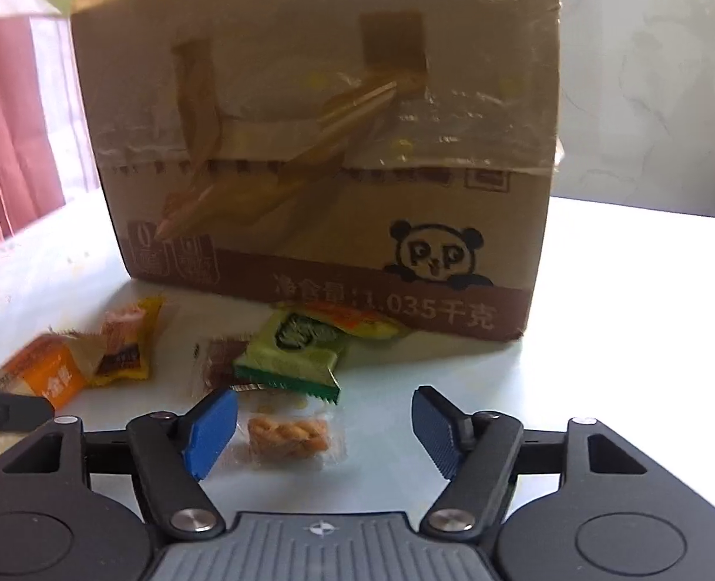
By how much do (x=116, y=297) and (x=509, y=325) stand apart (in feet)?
0.889

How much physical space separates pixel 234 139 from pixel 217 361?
0.394 ft

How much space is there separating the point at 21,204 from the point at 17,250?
151 millimetres

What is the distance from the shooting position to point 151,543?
4.9 centimetres

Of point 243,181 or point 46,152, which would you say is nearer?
point 243,181

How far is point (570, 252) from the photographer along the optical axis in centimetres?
32.1

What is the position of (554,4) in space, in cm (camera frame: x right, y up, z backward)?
(8.3, 11.5, -13.8)

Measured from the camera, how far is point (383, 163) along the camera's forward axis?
7.54 inches

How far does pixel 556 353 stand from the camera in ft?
0.724

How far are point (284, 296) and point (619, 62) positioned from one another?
5.007ft

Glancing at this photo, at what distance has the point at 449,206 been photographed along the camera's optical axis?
8.00 inches

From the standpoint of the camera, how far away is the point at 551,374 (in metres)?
0.208

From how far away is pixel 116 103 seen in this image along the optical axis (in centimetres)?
23.2

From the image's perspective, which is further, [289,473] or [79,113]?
[79,113]

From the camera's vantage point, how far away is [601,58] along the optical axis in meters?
1.173

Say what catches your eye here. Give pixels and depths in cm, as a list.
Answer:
- twist snack (288, 437): 17.2 cm

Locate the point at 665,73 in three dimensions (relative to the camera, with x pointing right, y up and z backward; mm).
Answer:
(1114, 755, -1126)

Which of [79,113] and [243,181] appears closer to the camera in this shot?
[243,181]
